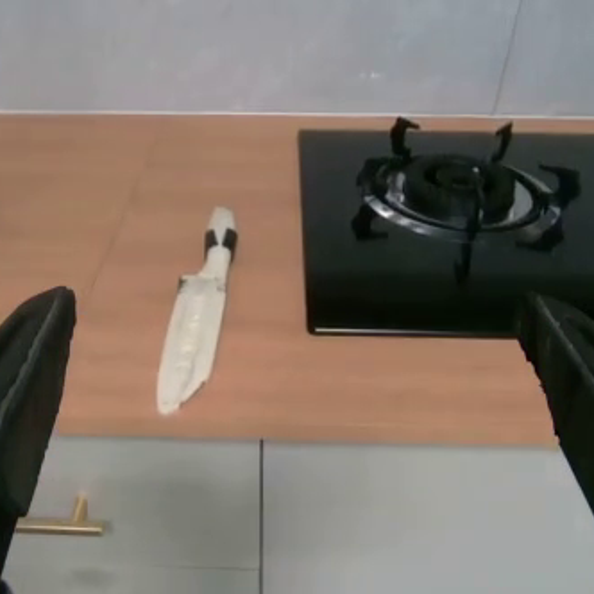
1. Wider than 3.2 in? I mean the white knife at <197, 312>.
Nope.
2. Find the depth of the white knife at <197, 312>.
47.2 cm.
